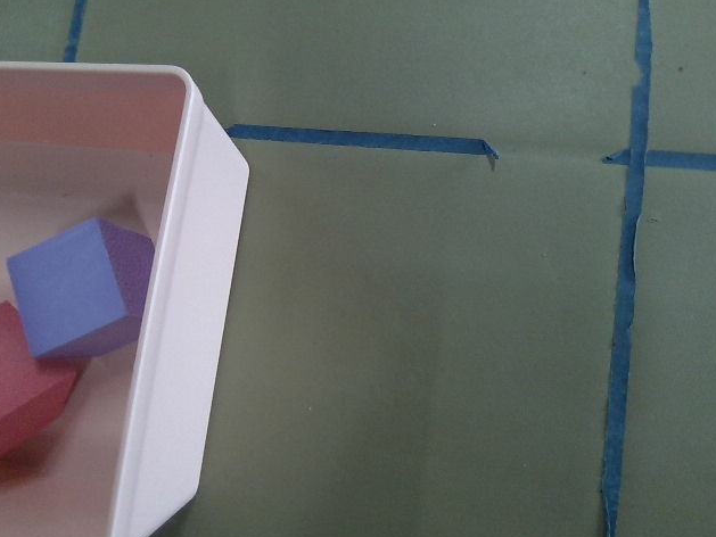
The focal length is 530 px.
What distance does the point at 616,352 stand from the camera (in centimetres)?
30.6

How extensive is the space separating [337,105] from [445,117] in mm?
73

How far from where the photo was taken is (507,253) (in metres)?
0.324

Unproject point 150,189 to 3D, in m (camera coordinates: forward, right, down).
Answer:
(0.365, -0.144, -0.055)

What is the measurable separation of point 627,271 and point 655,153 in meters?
0.075

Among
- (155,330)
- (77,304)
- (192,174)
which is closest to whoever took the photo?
(155,330)

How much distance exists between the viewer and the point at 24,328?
0.974 feet

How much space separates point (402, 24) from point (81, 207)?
25.7 cm

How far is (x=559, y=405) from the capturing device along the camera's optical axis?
307mm

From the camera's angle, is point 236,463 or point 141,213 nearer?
point 236,463

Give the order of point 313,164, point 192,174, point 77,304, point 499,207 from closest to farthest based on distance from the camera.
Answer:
point 192,174 → point 77,304 → point 499,207 → point 313,164

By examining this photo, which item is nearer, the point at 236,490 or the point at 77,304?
the point at 77,304

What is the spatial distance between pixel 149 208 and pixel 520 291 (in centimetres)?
25.3

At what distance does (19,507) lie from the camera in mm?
296

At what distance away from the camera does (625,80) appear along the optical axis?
327 millimetres

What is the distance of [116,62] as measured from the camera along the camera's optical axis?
15.28 inches

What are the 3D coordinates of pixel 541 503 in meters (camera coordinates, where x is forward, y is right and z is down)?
(0.301, 0.105, 0.135)

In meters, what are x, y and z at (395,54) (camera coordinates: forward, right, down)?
(0.354, 0.025, -0.145)

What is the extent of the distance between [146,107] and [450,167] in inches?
7.31

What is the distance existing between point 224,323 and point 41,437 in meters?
0.147

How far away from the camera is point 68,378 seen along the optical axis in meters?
0.315

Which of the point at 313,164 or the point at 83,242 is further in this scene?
the point at 313,164

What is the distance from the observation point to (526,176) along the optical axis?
12.93 inches
